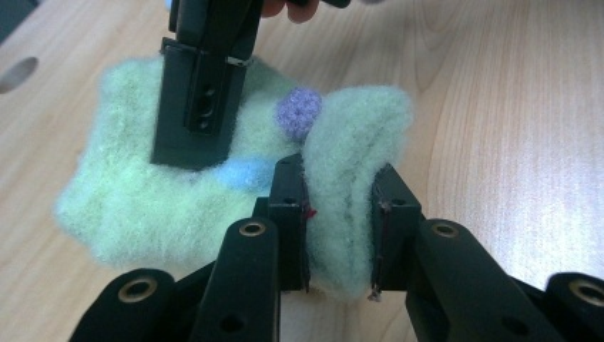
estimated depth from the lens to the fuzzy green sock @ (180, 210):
88 millimeters
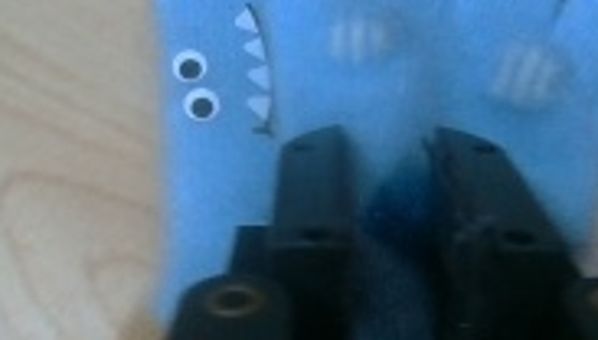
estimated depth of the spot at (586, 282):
74 millimeters
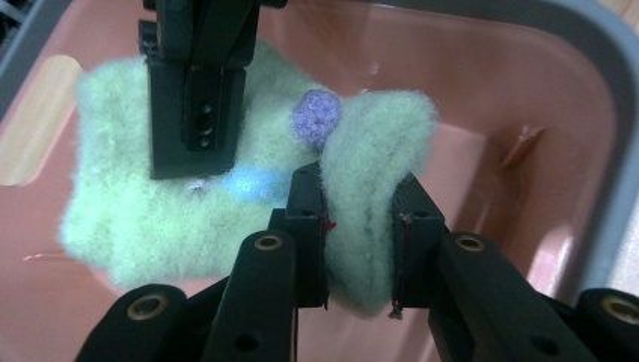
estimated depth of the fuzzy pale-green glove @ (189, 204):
93 millimeters
